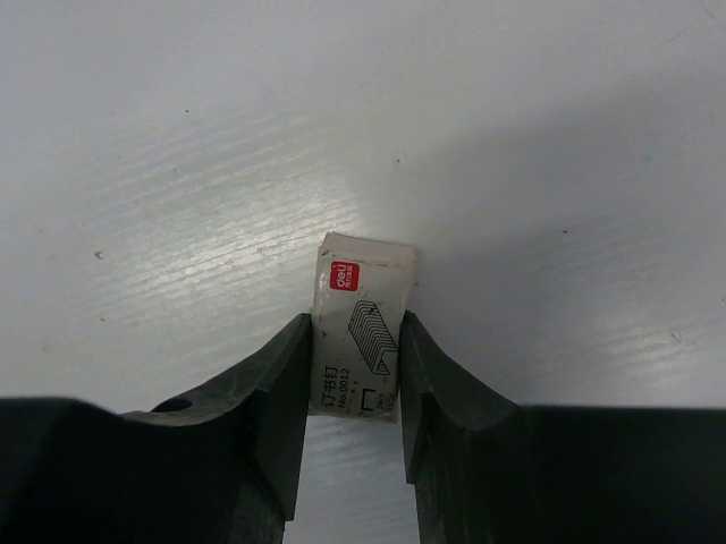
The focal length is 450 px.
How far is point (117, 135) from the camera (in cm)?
14.6
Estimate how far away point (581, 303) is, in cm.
14.5
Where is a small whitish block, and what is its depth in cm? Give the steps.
Pixel: (364, 277)
Endpoints: (346, 416), (369, 241)
Size in the image = √((369 - 346)² + (416 - 241)²) = 177 px
Real size ≈ 5.5 cm
Distance from the camera = focal length · real size / size in the image = 450 · 5.5 / 177 = 14.0 cm
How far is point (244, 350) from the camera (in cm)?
15.2
